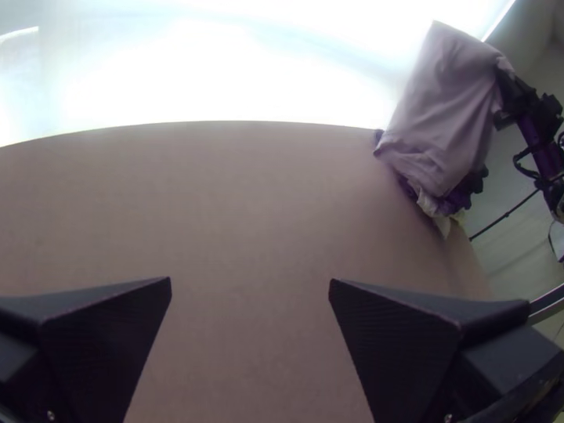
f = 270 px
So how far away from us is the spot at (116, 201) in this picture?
Roughly 31.2 centimeters
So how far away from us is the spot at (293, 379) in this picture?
Roughly 29.7 centimeters
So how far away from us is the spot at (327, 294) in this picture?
Roughly 38.9 centimeters
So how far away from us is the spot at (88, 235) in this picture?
Roughly 27.2 centimeters
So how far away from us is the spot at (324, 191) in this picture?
Roughly 50.8 centimeters
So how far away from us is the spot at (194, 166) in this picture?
Roughly 40.2 centimeters
